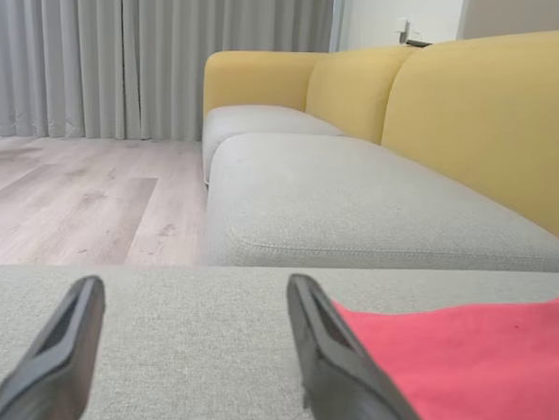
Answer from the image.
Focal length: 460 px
From where the camera sits, does the garment at (542,404) lie nearer than the spot at pixel (292,142)? (yes/no)
yes
Which has the lower depth value, the spot at pixel (80,217) or the spot at pixel (557,153)?
the spot at pixel (557,153)
Could you check which is nearer to the camera, the spot at pixel (205,291) or the spot at pixel (355,61)?
the spot at pixel (205,291)
Next, the distance between the garment at (542,404) and the spot at pixel (345,96). A rough figure will do.
196 cm
Estimate how far the spot at pixel (292,142) lies from the spot at pixel (355,61) in the physical scene. A rough figure will do.
86 cm
Of the two, the spot at pixel (395,236) and the spot at pixel (345,96), which is closest to the camera?
the spot at pixel (395,236)
